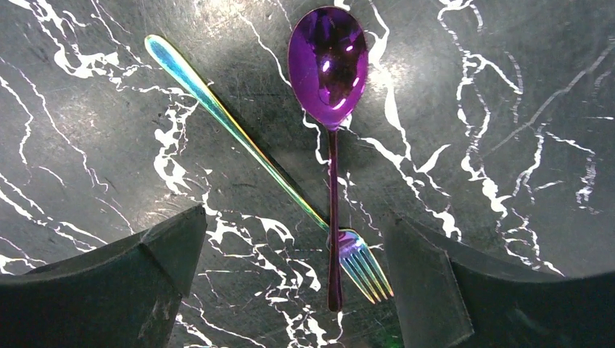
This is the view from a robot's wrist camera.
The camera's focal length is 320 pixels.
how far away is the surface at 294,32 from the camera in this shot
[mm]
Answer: I'd say 144 mm.
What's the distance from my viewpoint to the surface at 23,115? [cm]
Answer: About 16.8 cm from the camera.
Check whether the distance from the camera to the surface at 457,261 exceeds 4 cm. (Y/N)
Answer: Y
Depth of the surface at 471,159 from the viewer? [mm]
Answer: It's roughly 190 mm from the lens.
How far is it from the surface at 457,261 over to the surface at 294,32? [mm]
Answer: Estimated: 118 mm.
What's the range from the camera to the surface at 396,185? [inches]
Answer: I'd say 7.8 in.
